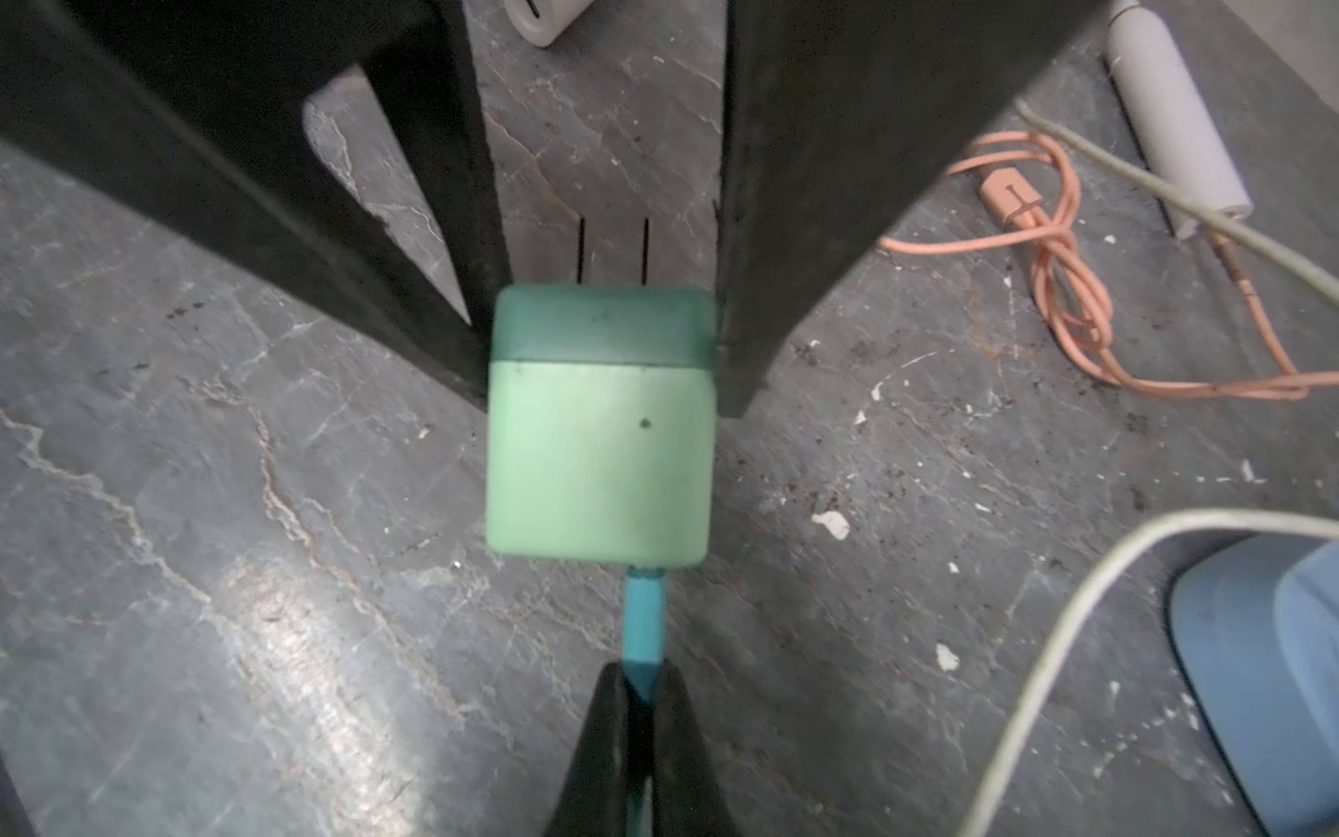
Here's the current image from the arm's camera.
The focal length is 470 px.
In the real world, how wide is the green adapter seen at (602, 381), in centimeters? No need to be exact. roughly 4 centimeters
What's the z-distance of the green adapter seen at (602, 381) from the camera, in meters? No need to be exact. 0.08 meters or so.
